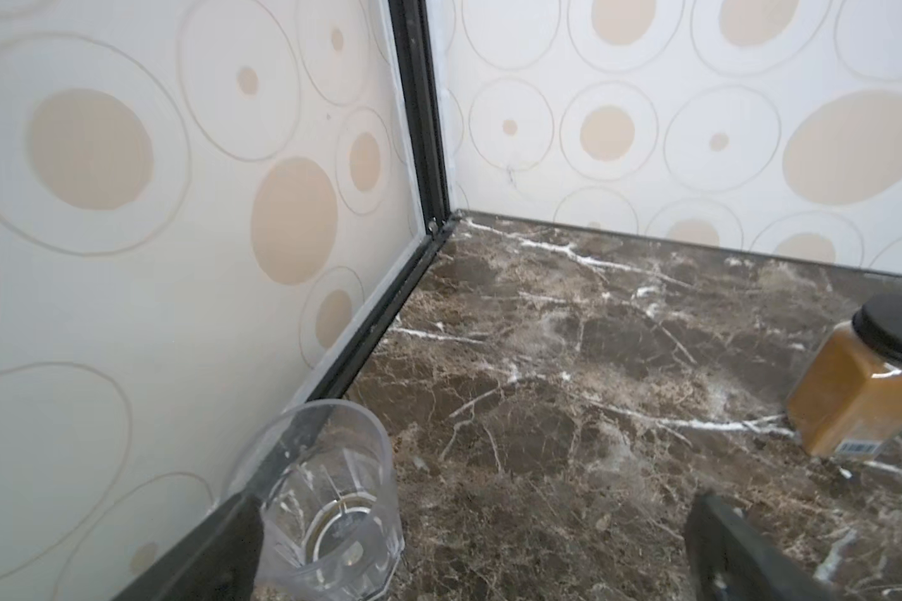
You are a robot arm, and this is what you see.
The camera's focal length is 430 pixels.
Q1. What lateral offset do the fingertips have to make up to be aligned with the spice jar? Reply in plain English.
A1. The TCP must translate sideways to align with the spice jar, by 224 millimeters right.

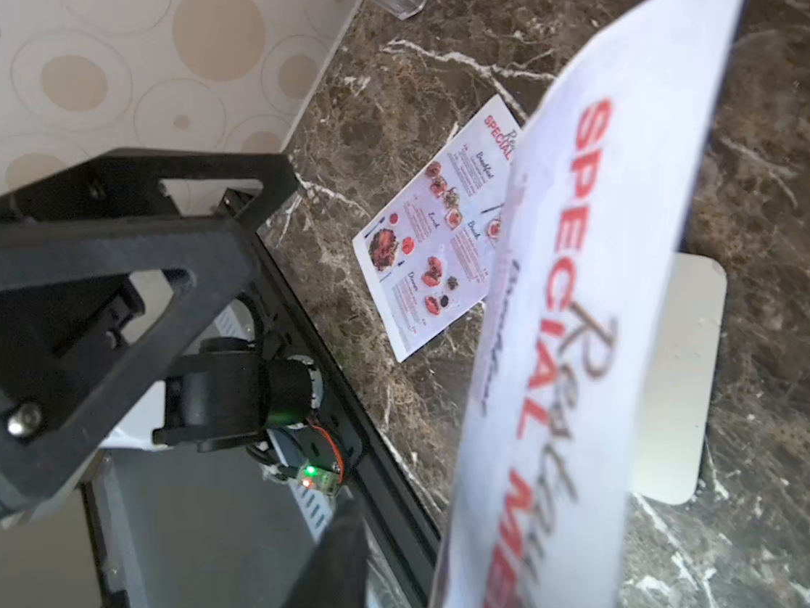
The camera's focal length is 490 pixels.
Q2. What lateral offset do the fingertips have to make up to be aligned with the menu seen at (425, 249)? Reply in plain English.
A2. The TCP must translate sideways to align with the menu seen at (425, 249), by 12 millimeters left.

